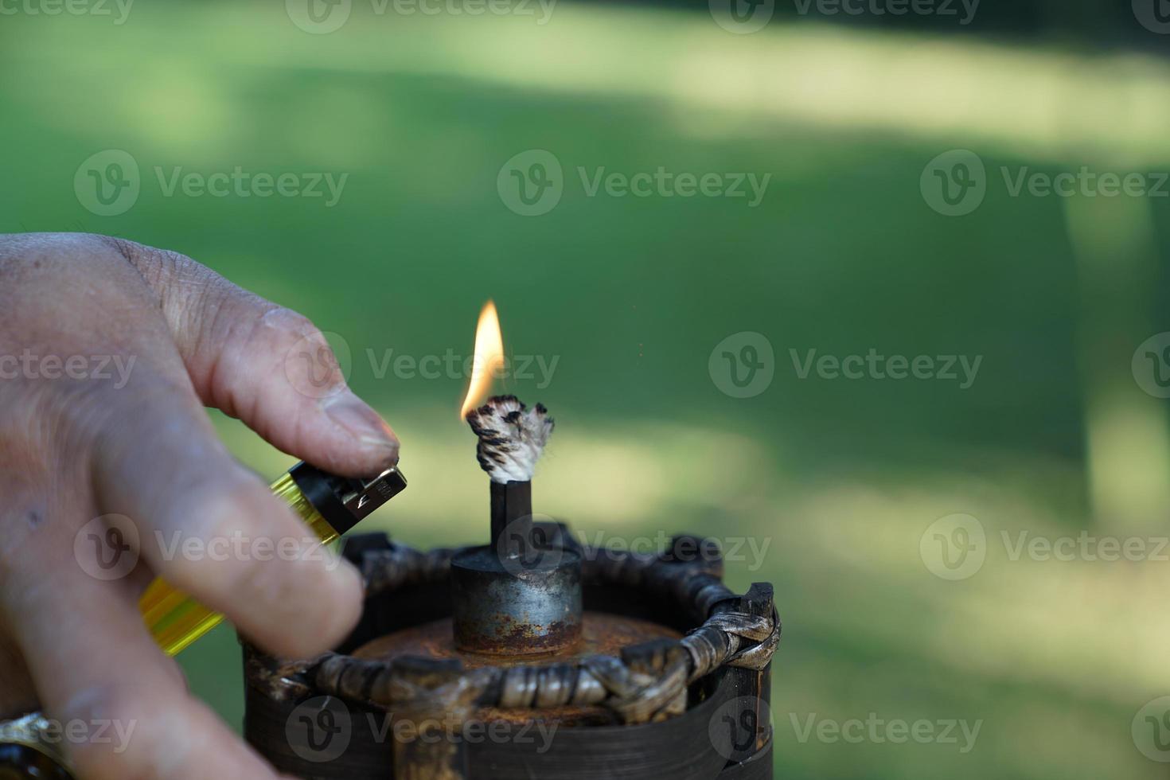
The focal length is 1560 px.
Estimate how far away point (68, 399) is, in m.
0.316
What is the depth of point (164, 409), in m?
0.307
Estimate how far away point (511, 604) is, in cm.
34.8
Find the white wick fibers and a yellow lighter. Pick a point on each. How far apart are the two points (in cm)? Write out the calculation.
White wick fibers: pixel (509, 438), depth: about 35.3 cm
Yellow lighter: pixel (304, 501), depth: about 33.7 cm
Difference in the image plane: about 4.5 cm
Depth difference = 35.3 - 33.7 = 1.6 cm
Distance = sqrt(difference in the image plane^2 + depth difference^2) = sqrt(4.5^2 + 1.6^2) = 4.8 cm
